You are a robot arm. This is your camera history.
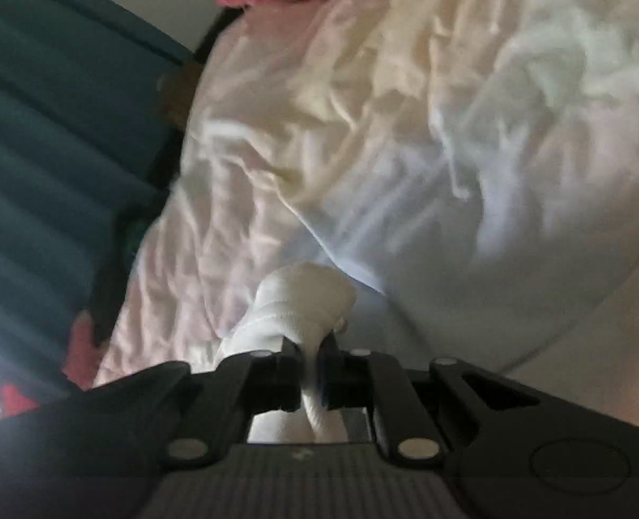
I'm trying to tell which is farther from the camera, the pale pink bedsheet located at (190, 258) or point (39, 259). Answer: point (39, 259)
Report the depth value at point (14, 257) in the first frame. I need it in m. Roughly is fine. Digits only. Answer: 1.2
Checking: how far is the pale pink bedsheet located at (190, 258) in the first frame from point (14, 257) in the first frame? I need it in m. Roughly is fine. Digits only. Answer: 1.3
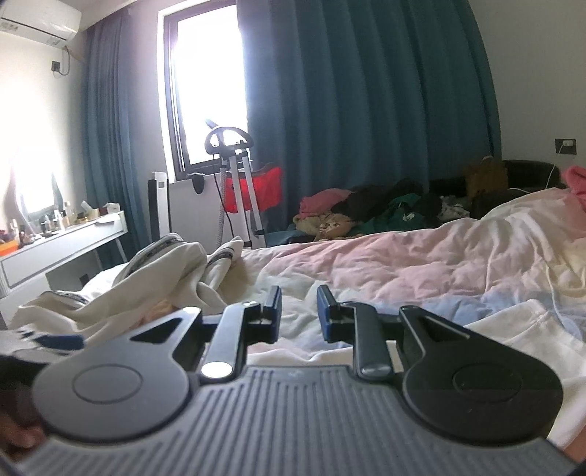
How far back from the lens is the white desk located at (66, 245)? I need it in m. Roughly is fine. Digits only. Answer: 1.1
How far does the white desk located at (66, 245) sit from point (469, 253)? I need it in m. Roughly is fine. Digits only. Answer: 1.8
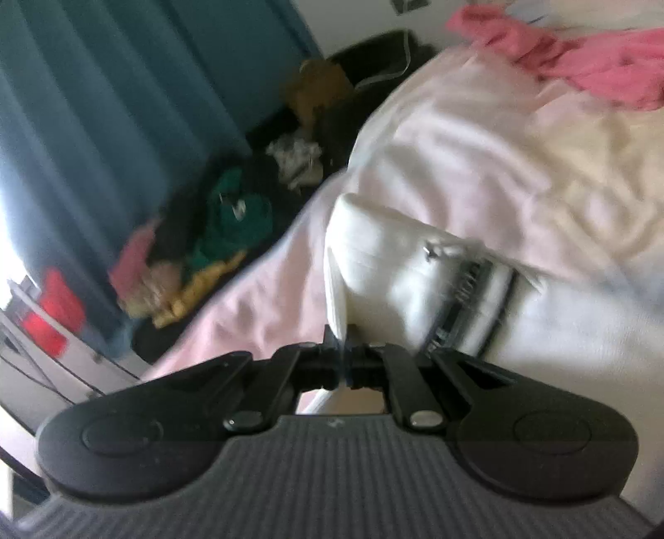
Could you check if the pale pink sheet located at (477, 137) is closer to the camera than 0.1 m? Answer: No.
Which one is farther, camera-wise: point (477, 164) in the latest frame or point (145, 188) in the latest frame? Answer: point (145, 188) in the latest frame
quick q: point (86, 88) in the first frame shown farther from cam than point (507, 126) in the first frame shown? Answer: Yes.
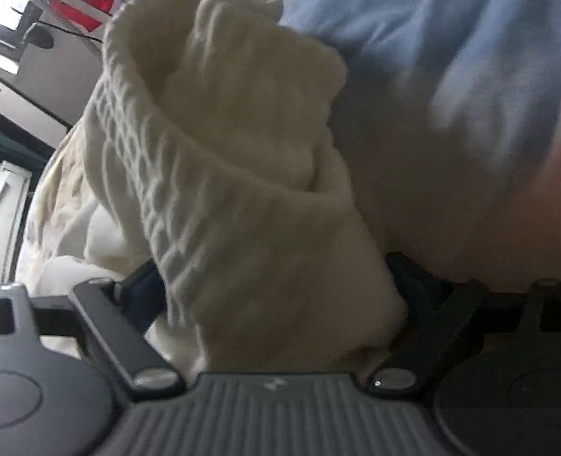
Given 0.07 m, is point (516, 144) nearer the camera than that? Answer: No.
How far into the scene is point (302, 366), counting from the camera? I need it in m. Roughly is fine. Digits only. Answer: 0.1
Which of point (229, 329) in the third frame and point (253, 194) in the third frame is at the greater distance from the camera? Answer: point (253, 194) in the third frame
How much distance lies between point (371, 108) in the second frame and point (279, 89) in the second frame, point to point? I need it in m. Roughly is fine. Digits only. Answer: 0.6
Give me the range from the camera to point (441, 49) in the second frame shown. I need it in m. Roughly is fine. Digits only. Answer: 1.3
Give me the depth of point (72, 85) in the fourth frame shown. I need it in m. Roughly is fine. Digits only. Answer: 1.6
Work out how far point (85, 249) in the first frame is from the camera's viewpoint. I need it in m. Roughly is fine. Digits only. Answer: 1.4
